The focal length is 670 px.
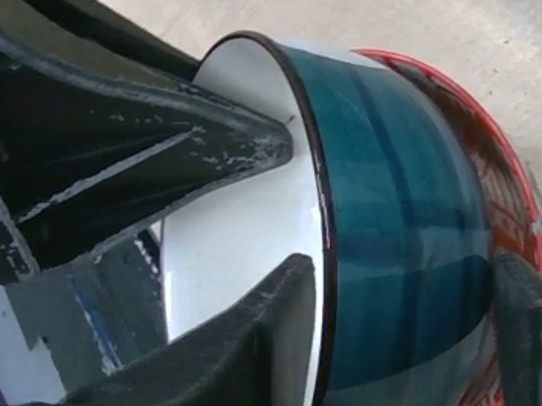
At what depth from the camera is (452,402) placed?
142 mm

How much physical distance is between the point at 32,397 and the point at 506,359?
413mm

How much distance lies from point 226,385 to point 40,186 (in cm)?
11.2

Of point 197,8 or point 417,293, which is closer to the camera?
point 417,293

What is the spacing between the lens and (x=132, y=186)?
0.625 feet

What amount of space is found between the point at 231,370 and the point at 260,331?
0.046 feet

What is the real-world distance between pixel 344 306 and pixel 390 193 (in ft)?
0.079

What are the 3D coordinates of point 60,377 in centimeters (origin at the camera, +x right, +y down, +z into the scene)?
(-12.4, 10.6, 43.5)

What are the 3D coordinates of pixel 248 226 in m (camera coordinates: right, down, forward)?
(-0.006, 0.007, 0.203)

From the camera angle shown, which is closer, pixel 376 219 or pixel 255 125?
pixel 376 219

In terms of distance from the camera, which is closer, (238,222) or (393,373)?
(393,373)

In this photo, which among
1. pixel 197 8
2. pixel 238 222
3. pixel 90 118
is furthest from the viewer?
pixel 197 8

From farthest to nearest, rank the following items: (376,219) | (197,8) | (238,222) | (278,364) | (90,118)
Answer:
(197,8) → (238,222) → (90,118) → (376,219) → (278,364)

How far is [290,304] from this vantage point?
0.114 m

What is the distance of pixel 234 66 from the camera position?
0.595 feet

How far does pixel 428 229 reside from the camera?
0.424 feet

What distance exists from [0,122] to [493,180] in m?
0.113

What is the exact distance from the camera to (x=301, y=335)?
0.369 ft

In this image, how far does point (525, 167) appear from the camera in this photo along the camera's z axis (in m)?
0.212

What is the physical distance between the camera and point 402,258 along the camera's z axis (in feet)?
0.410

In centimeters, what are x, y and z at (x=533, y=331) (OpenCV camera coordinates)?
(3.9, 1.9, 9.3)

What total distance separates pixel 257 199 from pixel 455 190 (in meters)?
0.078

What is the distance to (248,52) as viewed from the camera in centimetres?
16.9
